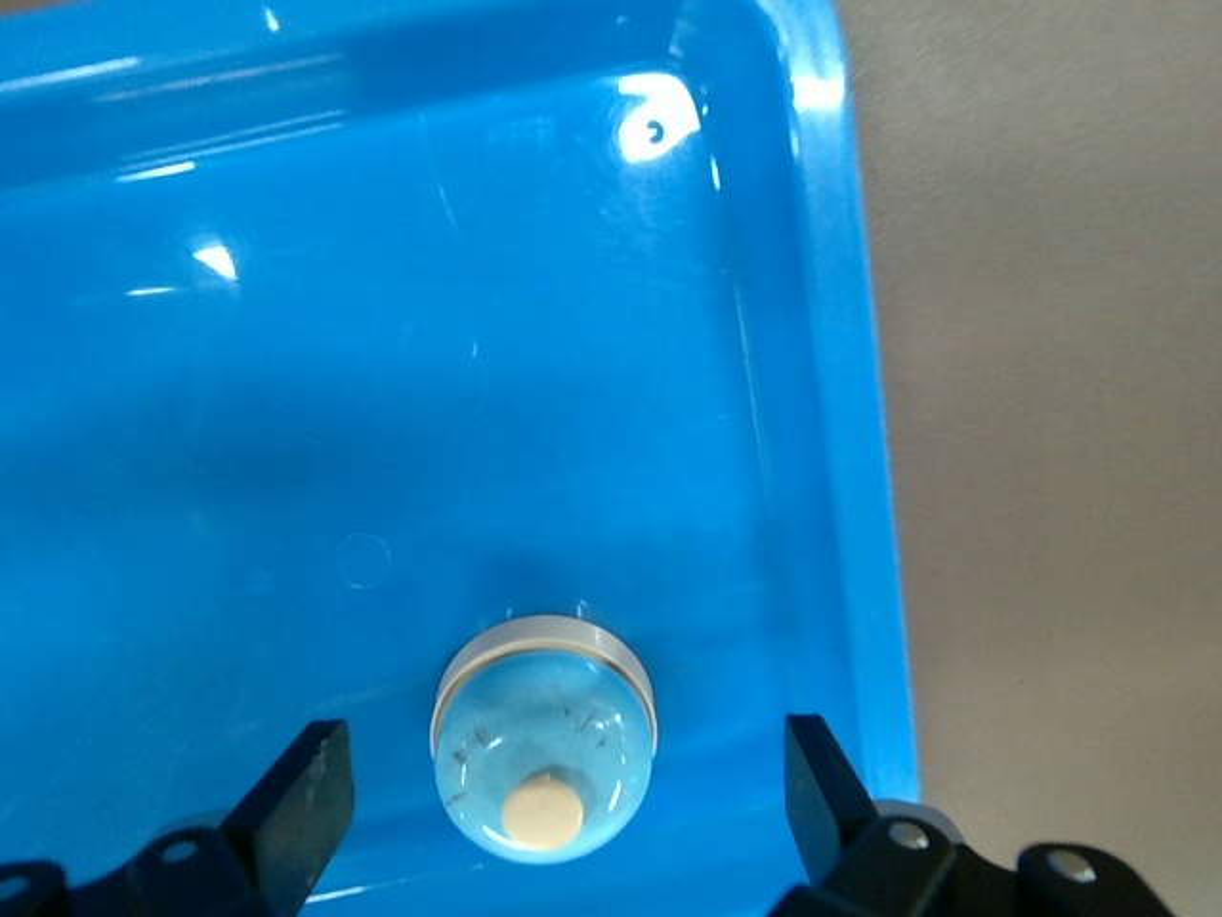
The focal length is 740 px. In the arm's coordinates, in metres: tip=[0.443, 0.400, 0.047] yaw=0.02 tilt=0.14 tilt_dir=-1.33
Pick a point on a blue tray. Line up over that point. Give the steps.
Blue tray: pixel (426, 319)
Going straight down, the gripper lands at: (569, 657)
Gap right in the picture ≈ -0.034 m
Gap up in the picture ≈ 0.088 m
Picture right, in the arm's axes = (cos(yaw), sin(yaw)) = (cos(0.02), sin(0.02)) = (1.000, 0.020)
Picture up, in the arm's axes = (-sin(yaw), cos(yaw)) = (-0.020, 1.000)
Move = gap right × picture right + gap up × picture up = -0.034 × (1.000, 0.020) + 0.088 × (-0.020, 1.000) = (-0.036, 0.087) m
Target = tip + move = (0.443, 0.400) + (-0.036, 0.087) = (0.407, 0.487) m
Length of the move = √((-0.036)² + 0.087²) = 0.094 m
Lined up already (within 0.02 m)? 0.094 ≥ 0.02, so no
